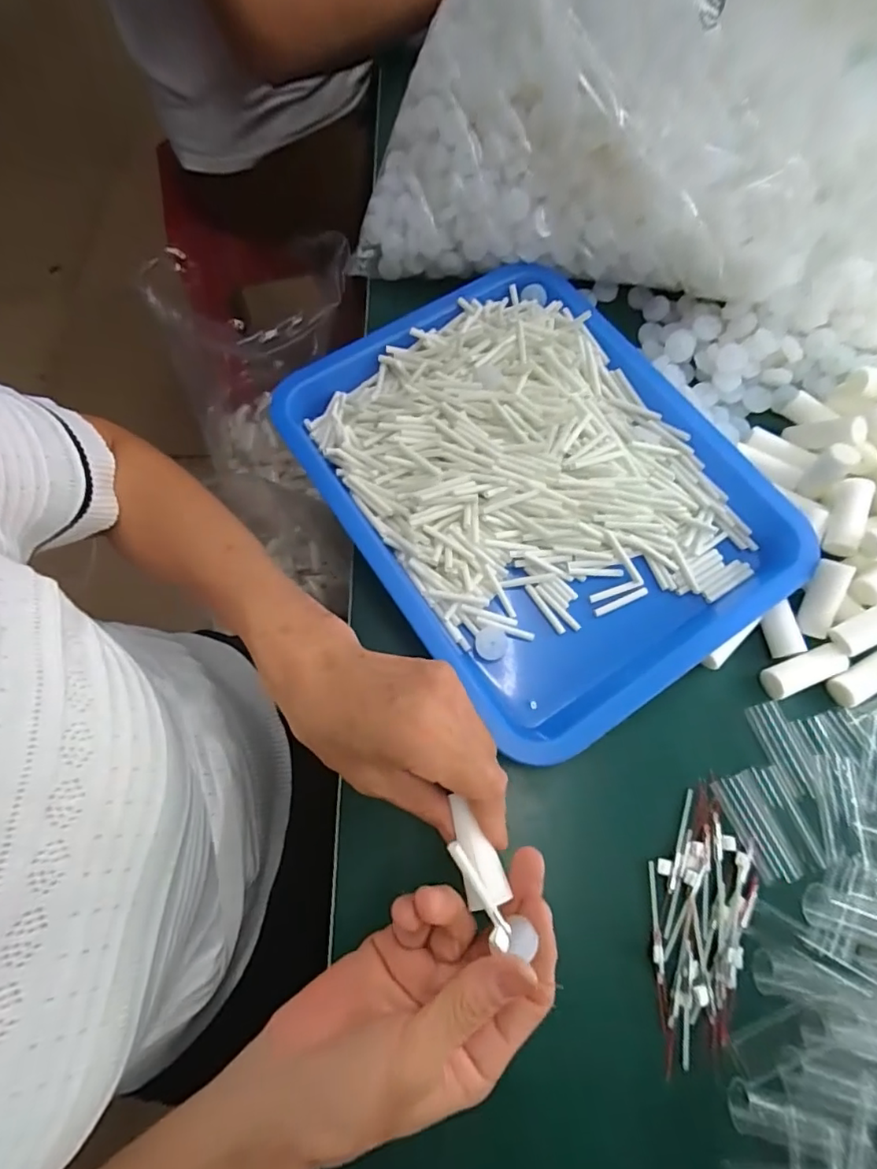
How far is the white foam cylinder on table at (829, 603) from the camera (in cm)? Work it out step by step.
Opposite edges: (839, 561), (807, 636)
True span ≈ 5.3 cm
Span in pixels = sqrt((839 - 807)^2 + (636 - 561)^2) = 82 px
Focal length ≈ 550 px
Distance from the camera = focal length * true span / span in pixels = 550 * 5.3 / 82 = 35.5 cm
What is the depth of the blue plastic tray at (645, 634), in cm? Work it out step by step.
Opposite edges: (413, 310), (684, 676)
True span ≈ 32.9 cm
Span in pixels = sqrt((684 - 413)^2 + (676 - 310)^2) = 455 px
Distance from the camera = focal length * true span / span in pixels = 550 * 32.9 / 455 = 39.8 cm
